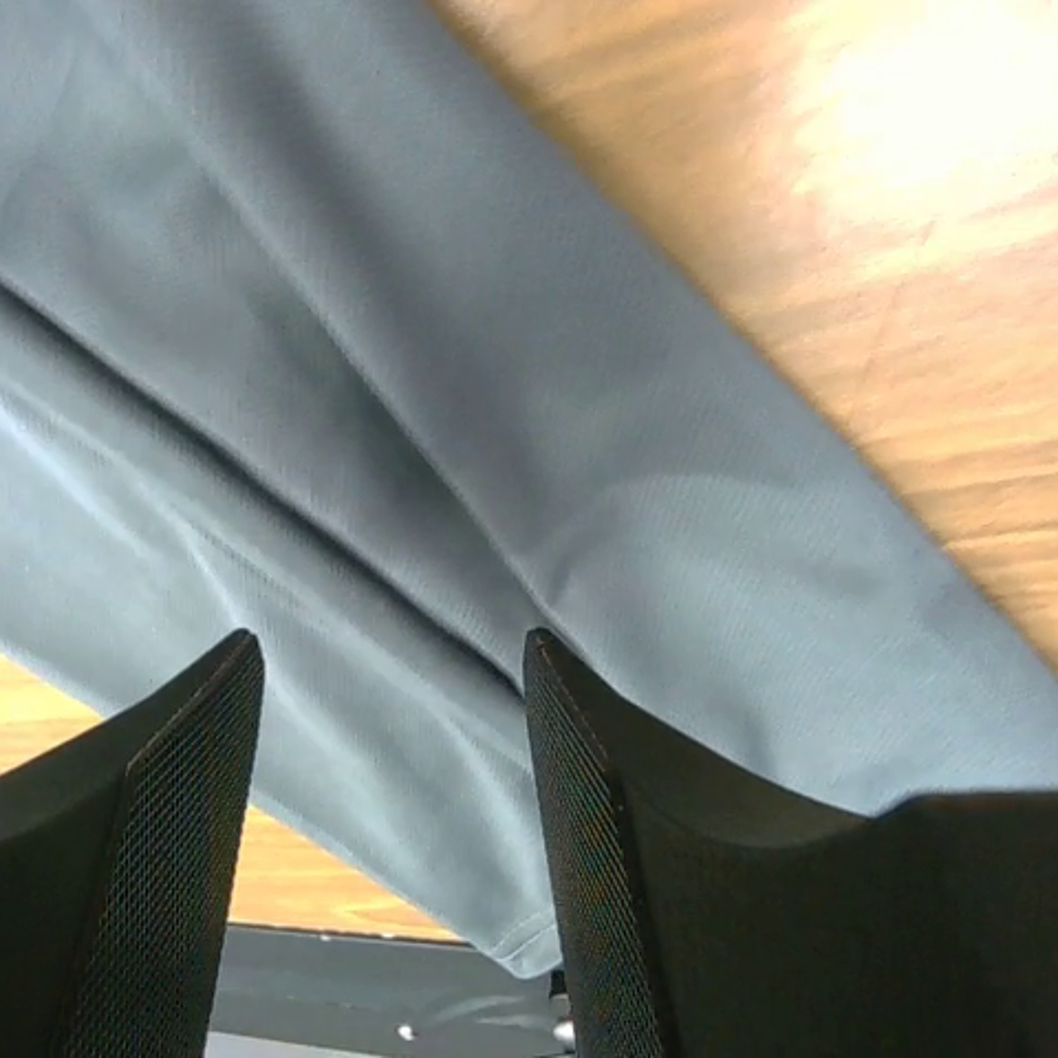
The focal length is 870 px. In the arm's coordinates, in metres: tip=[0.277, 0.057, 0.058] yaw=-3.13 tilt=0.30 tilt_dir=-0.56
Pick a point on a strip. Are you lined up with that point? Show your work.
Strip: at (373, 397)
Going straight down, the gripper lands at: (447, 488)
Error right in the image ≈ -0.015 m
Error up in the image ≈ 0.019 m
Image right, in the arm's axes = (cos(yaw), sin(yaw)) = (cos(-3.13), sin(-3.13)) = (-1.000, -0.012)
Image up, in the arm's axes = (-sin(yaw), cos(yaw)) = (0.012, -1.000)
Move = error right × image right + error up × image up = -0.015 × (-1.000, -0.012) + 0.019 × (0.012, -1.000) = (0.015, -0.019) m
Goal = tip + move = (0.277, 0.057) + (0.015, -0.019) = (0.292, 0.038) m
Distance to move = √(0.015² + (-0.019)²) = 0.024 m
Lined up (within 0.02 m)? 0.024 ≥ 0.02, so no
